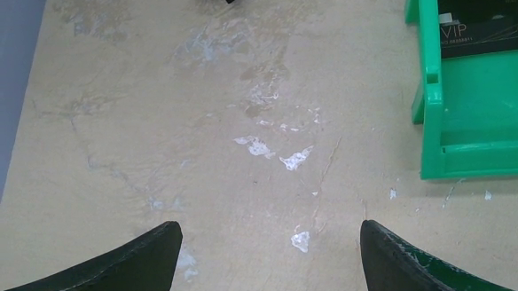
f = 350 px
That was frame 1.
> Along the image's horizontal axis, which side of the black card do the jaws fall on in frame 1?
left
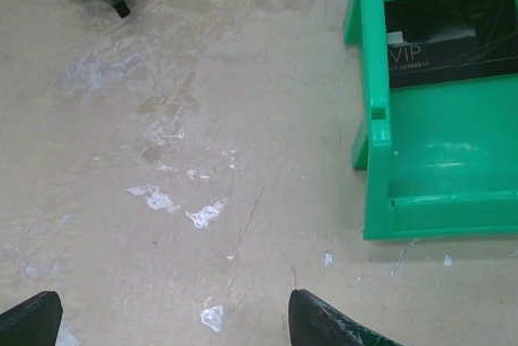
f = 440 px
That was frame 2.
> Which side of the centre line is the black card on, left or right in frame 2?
right
